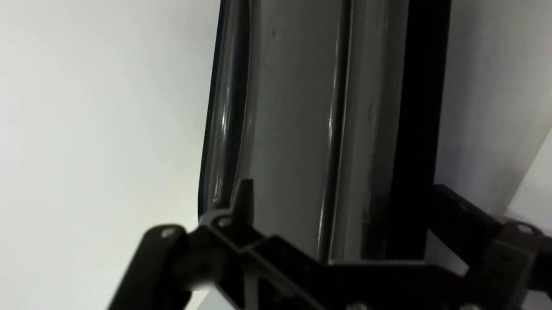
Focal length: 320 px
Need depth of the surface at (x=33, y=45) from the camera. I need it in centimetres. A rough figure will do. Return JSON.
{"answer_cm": 57}

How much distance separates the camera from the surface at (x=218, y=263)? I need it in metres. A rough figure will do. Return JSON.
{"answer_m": 0.12}

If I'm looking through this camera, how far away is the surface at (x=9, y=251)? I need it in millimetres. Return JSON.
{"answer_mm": 566}

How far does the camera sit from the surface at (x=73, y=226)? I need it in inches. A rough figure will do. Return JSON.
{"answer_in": 23}

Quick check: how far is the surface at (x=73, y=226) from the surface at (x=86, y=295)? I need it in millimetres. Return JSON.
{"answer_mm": 135}

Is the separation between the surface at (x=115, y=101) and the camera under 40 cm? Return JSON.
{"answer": false}

